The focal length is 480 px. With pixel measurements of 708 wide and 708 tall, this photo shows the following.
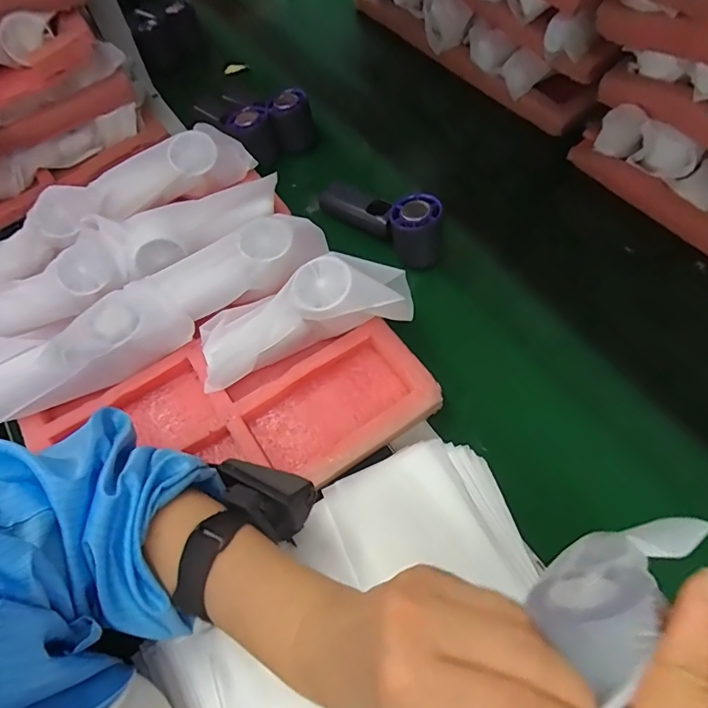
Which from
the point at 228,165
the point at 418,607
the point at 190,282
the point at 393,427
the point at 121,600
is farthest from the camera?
the point at 228,165

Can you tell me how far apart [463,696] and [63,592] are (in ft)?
0.704

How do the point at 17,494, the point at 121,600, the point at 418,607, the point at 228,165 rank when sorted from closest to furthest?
the point at 418,607
the point at 17,494
the point at 121,600
the point at 228,165

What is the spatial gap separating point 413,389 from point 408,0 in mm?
649

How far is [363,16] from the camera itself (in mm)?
840

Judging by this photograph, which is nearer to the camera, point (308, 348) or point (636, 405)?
point (308, 348)

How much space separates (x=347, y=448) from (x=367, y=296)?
0.422 feet

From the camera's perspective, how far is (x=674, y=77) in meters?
0.504

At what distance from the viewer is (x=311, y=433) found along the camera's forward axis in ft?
1.386

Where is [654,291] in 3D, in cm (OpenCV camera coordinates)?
(40.0, -8.4, 67.6)

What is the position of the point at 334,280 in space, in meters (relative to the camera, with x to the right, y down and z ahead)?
(-0.018, -0.065, 0.425)

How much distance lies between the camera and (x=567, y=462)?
2.394 ft

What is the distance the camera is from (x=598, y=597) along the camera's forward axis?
220 mm

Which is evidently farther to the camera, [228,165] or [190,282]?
[228,165]

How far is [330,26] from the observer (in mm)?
1241

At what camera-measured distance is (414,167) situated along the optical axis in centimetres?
75.6

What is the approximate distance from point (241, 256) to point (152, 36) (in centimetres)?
52.5

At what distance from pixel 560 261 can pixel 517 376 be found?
0.593 feet

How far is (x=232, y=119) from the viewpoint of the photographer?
60.5cm

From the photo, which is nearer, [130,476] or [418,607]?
[418,607]

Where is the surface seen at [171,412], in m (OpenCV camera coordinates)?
(-0.171, 0.054, 0.441)

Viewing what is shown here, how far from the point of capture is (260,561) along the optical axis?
28.2cm

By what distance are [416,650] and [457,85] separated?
0.722 meters
